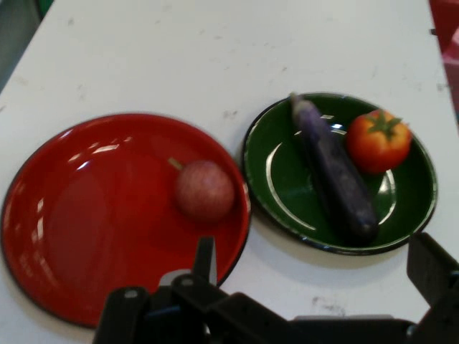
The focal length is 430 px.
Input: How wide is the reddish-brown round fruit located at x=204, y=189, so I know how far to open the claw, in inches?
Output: 2.4 inches
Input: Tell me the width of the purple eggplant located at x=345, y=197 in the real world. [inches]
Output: 1.9 inches
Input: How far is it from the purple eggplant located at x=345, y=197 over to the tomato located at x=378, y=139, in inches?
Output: 3.1 inches
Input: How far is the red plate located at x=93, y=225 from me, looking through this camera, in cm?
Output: 45.8 centimetres
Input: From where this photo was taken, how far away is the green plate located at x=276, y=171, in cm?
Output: 52.2 centimetres
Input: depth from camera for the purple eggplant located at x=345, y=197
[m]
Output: 0.469 metres
